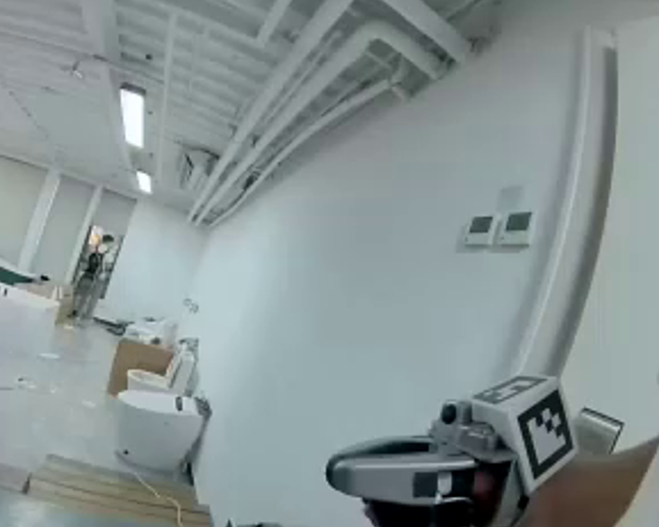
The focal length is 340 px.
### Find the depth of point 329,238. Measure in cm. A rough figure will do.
175 cm.

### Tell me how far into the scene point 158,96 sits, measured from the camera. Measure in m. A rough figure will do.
2.60 m.

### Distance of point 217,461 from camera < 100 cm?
No.

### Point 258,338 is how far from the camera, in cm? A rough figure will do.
203 cm.

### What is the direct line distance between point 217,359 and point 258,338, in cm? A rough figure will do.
83 cm.

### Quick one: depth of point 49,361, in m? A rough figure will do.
2.90 m.

